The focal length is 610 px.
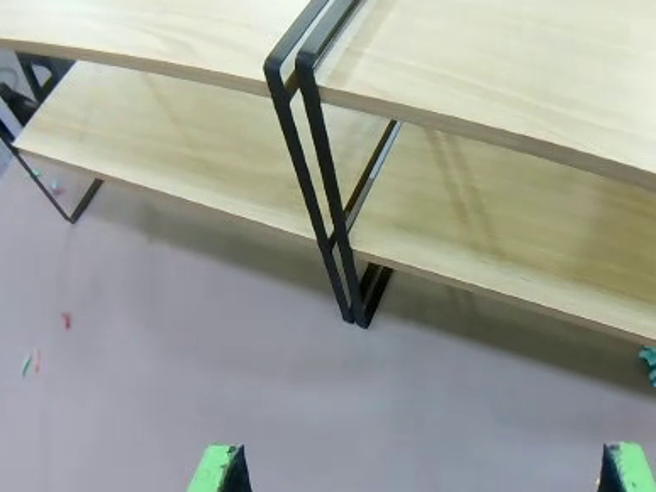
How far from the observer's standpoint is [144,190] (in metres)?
0.569

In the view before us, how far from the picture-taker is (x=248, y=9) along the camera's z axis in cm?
39.4

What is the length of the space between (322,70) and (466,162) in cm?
21.8

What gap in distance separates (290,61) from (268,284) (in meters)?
0.370

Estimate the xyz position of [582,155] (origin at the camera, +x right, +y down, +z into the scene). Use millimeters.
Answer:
(132, -49, 298)

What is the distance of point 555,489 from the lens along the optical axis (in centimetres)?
51.6

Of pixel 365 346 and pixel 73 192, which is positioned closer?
pixel 365 346

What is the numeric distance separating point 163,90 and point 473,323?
0.410 meters

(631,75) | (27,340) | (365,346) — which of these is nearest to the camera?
(631,75)

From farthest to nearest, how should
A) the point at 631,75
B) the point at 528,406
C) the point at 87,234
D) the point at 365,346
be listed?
the point at 87,234 > the point at 365,346 > the point at 528,406 > the point at 631,75

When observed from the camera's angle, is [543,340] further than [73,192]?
No

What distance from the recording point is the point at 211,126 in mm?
590

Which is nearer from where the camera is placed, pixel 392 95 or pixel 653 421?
pixel 392 95

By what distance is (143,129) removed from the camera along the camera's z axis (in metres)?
0.604

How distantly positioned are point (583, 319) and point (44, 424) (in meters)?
0.579

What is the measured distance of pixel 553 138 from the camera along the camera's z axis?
30.2 cm

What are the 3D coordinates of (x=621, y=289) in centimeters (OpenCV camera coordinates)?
(22.9, 3.2, 44.0)

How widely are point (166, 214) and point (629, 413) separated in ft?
1.895

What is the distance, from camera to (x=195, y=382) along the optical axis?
63.0 cm

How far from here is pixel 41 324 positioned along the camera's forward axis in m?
0.699

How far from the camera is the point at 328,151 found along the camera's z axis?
0.393m

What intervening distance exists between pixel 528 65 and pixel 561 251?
0.187 metres

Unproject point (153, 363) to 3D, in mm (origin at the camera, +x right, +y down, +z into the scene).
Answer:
(-195, 126, 649)
